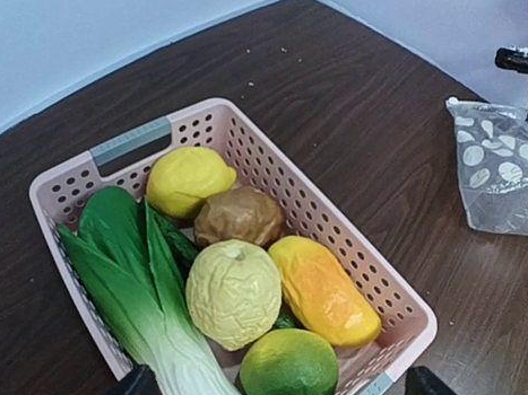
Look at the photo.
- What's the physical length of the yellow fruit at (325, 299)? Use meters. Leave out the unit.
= 0.110
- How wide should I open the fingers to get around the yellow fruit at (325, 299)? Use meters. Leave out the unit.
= 0.052
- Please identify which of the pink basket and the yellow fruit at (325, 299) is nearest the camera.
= yellow fruit
